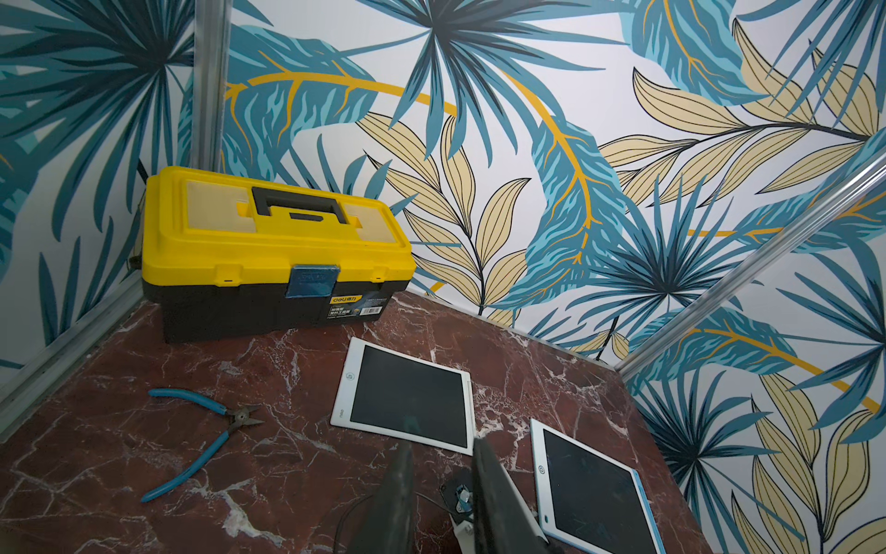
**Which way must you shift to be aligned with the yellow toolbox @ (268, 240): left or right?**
Left

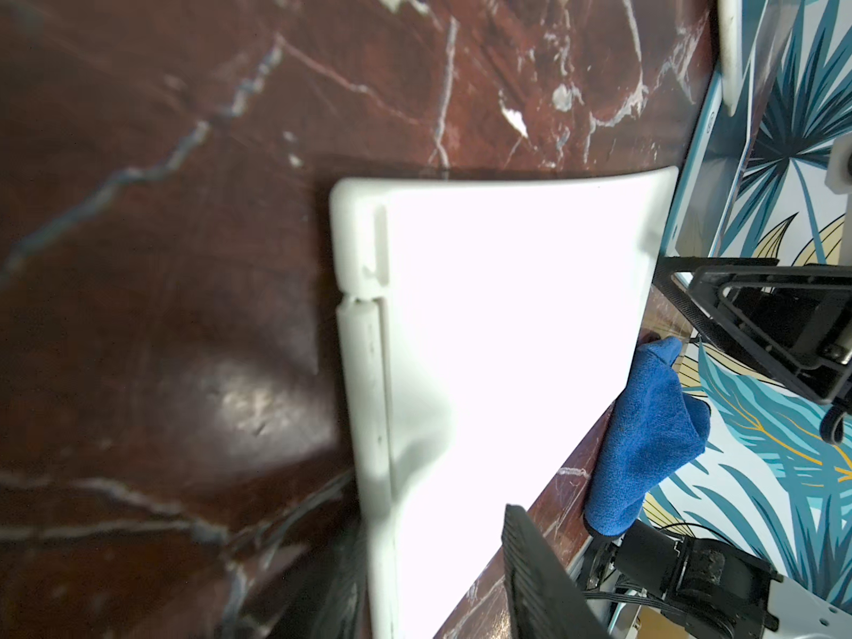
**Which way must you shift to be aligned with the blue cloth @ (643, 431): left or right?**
Right

